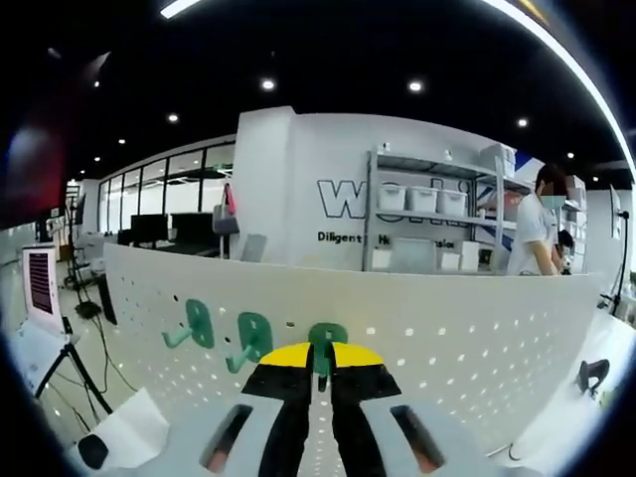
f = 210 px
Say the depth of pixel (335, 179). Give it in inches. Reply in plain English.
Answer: The range from the camera to pixel (335, 179) is 97 in.
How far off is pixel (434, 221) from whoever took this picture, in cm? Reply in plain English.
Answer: Looking through the camera, pixel (434, 221) is about 235 cm away.
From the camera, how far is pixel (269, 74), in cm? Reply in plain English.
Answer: The range from the camera to pixel (269, 74) is 185 cm.
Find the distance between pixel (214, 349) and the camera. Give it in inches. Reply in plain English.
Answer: Pixel (214, 349) has a depth from the camera of 6 in.
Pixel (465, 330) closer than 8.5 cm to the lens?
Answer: No
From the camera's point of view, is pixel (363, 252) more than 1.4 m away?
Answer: Yes
